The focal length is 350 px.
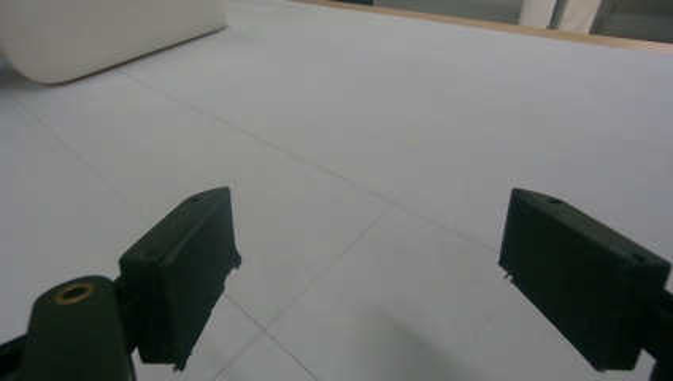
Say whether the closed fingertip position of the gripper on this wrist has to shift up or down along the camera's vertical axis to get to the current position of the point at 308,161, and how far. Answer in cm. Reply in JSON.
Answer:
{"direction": "up", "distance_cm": 2.5}

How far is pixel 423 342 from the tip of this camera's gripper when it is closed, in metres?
0.059

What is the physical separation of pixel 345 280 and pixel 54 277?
0.460 ft

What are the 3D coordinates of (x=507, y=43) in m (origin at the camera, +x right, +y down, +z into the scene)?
(0.177, -0.152, 0.355)

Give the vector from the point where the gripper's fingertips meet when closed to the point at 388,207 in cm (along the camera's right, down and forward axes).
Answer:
(1.9, 0.3, 7.4)

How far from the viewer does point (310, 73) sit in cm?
32.9

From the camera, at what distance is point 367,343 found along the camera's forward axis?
0.132 metres

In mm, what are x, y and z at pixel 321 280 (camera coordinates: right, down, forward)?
(-6, 40, 155)

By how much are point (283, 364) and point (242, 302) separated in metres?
0.034

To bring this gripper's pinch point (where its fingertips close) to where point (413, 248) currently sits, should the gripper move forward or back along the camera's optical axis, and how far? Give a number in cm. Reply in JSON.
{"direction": "forward", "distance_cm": 5.2}

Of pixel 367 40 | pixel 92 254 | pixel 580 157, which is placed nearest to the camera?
pixel 92 254

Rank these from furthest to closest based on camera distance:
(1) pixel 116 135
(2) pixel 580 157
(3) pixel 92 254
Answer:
(1) pixel 116 135, (2) pixel 580 157, (3) pixel 92 254

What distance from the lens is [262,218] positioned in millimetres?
186

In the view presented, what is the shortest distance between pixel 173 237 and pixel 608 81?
0.343 metres

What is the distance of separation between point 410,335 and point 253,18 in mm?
492

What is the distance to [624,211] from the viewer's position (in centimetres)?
17.3

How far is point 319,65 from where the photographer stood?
341mm

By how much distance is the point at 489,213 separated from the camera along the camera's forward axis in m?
0.178

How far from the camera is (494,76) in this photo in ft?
0.978

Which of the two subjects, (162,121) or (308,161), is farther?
(162,121)

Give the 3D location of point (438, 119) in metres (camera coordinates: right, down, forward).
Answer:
(0.075, -0.051, 0.251)

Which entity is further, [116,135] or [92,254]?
[116,135]

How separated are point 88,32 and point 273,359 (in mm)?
368

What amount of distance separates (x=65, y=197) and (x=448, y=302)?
0.227m

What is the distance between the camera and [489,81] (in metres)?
0.292

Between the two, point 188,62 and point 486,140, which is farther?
point 188,62

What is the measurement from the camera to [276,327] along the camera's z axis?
13.9 centimetres
